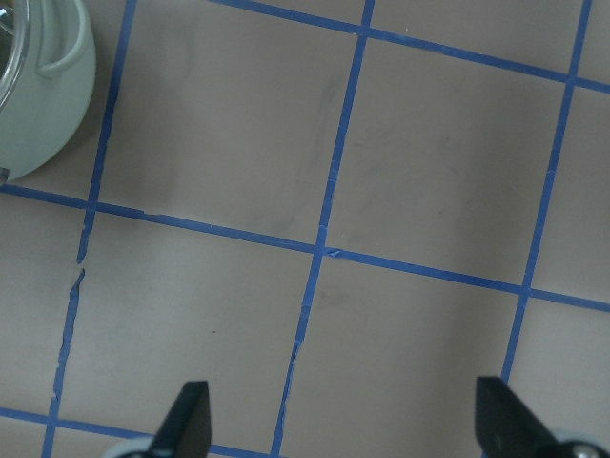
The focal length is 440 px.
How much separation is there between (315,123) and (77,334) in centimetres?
34.0

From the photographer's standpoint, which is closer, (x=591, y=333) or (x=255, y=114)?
(x=255, y=114)

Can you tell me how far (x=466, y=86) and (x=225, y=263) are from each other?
0.321 metres

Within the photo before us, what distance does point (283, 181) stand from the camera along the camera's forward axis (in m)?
0.472

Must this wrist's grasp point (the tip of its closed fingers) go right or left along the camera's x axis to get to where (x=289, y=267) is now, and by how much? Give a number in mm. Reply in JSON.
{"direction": "left", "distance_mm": 30}

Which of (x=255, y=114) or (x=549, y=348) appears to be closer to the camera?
(x=255, y=114)

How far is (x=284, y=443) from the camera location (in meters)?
0.493

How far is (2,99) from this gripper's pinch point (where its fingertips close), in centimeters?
32.5

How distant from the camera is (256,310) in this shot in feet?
1.577

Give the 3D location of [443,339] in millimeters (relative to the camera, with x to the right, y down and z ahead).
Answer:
(153, 121, 493)

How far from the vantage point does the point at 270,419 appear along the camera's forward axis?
0.490 meters

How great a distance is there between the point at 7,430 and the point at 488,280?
1.810ft

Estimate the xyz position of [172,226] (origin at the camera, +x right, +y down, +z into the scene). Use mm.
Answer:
(-141, -4, 470)

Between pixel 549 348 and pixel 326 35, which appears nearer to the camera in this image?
pixel 326 35

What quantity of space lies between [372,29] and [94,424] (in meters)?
0.519

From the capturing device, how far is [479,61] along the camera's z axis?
18.66 inches

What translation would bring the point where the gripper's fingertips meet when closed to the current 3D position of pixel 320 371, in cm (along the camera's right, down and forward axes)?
(0.4, 9.8, 32.8)

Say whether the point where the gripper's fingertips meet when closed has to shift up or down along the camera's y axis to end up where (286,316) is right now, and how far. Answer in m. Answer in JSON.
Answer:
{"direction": "down", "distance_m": 0.035}

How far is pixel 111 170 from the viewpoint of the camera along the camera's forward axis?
46.3cm

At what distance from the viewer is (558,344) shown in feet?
1.640

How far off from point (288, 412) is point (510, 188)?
34.8cm

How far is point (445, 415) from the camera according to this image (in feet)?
1.639

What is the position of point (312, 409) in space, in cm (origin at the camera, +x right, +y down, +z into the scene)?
(0.7, 19.9, 49.2)

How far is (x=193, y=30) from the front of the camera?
1.501 ft

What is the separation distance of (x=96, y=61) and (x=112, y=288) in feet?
0.777
